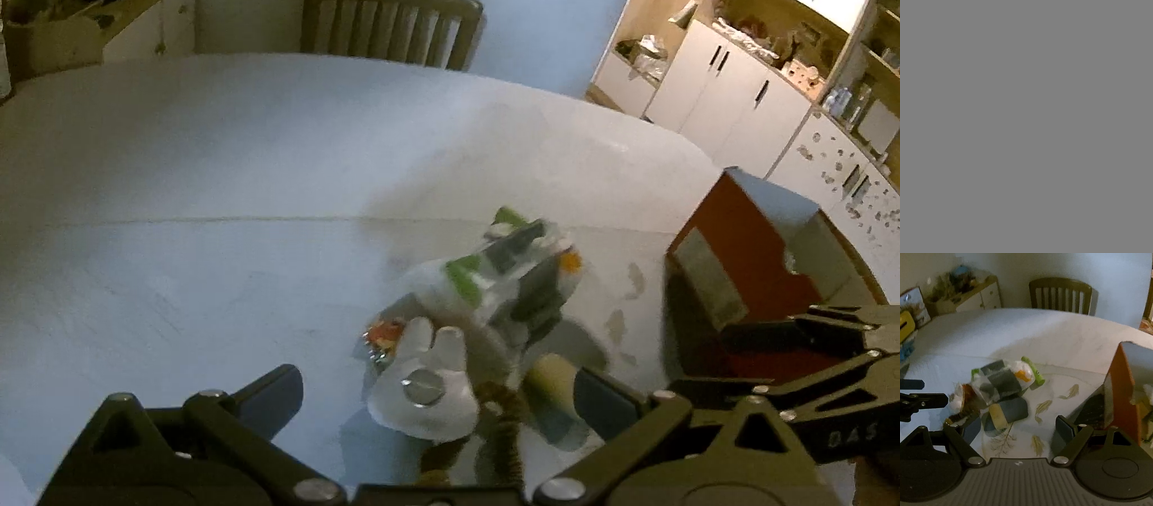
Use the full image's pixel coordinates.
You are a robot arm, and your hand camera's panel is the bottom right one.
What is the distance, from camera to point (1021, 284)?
1.01 meters

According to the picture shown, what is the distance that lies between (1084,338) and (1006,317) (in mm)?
288

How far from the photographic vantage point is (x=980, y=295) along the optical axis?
0.85 m

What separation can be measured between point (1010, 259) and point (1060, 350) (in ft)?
3.33

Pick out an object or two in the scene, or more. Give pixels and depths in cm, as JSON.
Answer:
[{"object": "table", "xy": [1069, 334], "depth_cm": 40.1}, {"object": "bag", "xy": [1002, 379], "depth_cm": 26.3}, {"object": "green tube", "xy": [1035, 371], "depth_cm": 29.9}, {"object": "dark grey pouch", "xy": [1016, 410], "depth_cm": 26.1}, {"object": "wooden chair", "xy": [1061, 295], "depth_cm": 94.9}, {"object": "box", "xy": [1123, 389], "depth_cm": 17.2}]

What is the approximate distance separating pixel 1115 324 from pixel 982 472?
583 mm

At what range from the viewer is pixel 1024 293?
1073mm

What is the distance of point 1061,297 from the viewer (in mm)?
964

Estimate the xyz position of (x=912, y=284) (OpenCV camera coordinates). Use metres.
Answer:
(-0.667, -0.578, 0.521)

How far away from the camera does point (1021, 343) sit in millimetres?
390

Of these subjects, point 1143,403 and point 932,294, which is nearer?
point 1143,403

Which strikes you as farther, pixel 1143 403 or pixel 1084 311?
pixel 1084 311

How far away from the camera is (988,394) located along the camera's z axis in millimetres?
269

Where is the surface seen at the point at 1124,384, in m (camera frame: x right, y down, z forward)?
(0.138, 0.007, 0.171)

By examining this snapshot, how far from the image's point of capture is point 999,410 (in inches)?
9.63

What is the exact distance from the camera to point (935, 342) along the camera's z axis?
0.46 m

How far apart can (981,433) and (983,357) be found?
0.662 feet

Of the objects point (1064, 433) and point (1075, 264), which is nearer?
point (1064, 433)
